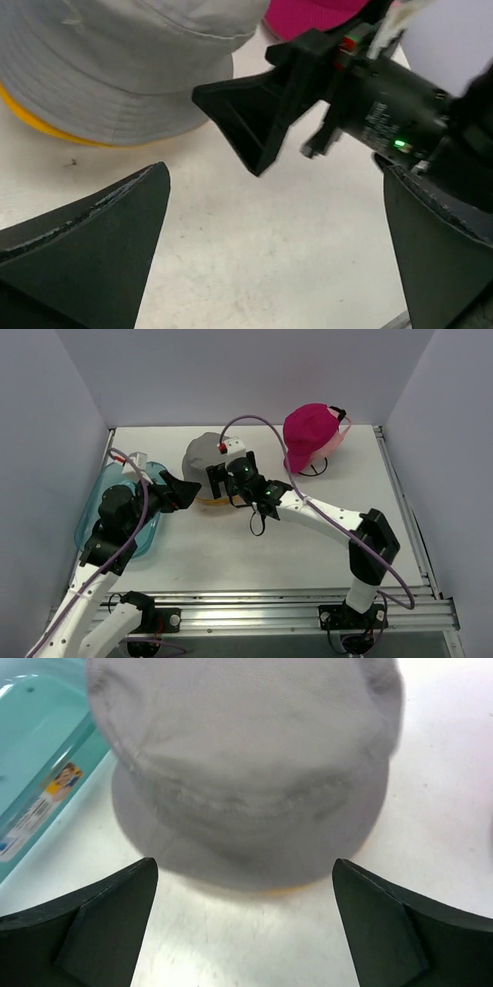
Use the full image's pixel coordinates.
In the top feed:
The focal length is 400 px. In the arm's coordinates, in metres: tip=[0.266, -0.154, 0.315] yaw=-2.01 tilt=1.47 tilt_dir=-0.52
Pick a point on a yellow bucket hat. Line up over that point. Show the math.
Yellow bucket hat: pixel (24, 114)
Spot straight below the gripper: (85, 283)
Error right in the picture ~ -0.090 m
Error up in the picture ~ 0.095 m
Picture right, in the arm's axes = (cos(yaw), sin(yaw)) = (cos(-2.01), sin(-2.01)) = (-0.425, -0.905)
Picture up, in the arm's axes = (-sin(yaw), cos(yaw)) = (0.905, -0.425)
Move = error right * picture right + error up * picture up = -0.090 * (-0.425, -0.905) + 0.095 * (0.905, -0.425) = (0.124, 0.041) m
Goal = tip + move = (0.266, -0.154) + (0.124, 0.041) = (0.390, -0.113) m
Length of the move = sqrt(0.124**2 + 0.041**2) = 0.131 m
Lined up to begin with (within 0.02 m)? 0.131 >= 0.02, so no
